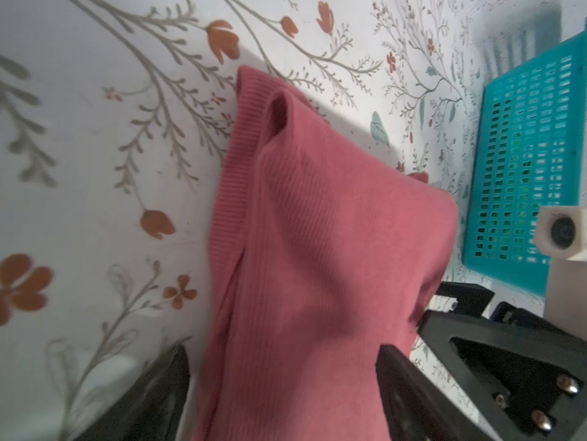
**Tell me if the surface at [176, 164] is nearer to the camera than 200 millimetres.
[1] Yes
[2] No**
[1] Yes

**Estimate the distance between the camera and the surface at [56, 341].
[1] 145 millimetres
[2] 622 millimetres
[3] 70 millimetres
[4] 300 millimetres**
[3] 70 millimetres

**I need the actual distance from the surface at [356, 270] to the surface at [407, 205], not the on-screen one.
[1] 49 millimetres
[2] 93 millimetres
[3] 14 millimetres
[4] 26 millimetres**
[1] 49 millimetres

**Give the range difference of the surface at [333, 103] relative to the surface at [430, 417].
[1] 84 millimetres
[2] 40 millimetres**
[1] 84 millimetres

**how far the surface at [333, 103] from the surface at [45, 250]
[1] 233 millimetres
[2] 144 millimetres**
[2] 144 millimetres

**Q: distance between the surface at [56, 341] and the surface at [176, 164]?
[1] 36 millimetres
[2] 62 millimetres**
[2] 62 millimetres

